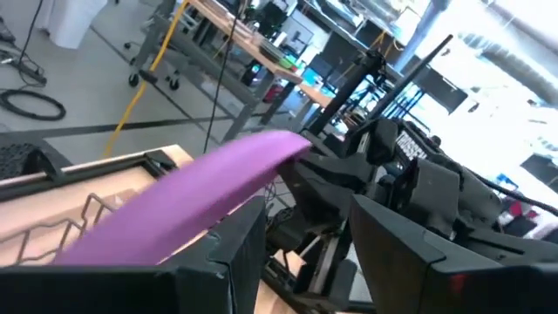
[request] Is the point at column 196, row 30 in excess of 500 cm from the lens? Reply YES or NO.
[reply] NO
[request] depth of the point at column 75, row 169
(Unit: centimeters) Leave out the unit.
[reply] 54.5
[request] In this photo, does the point at column 305, row 146 lie less than 30 cm from the point the shot was taken from? Reply YES or NO.
[reply] YES
[request] depth check: the point at column 516, row 20 vs the point at column 77, row 196, which is farther
[reply] point at column 516, row 20
[request] From where the camera sits, does the point at column 79, row 136 lie nearer than the point at column 316, row 185? Reply YES or NO.
[reply] NO
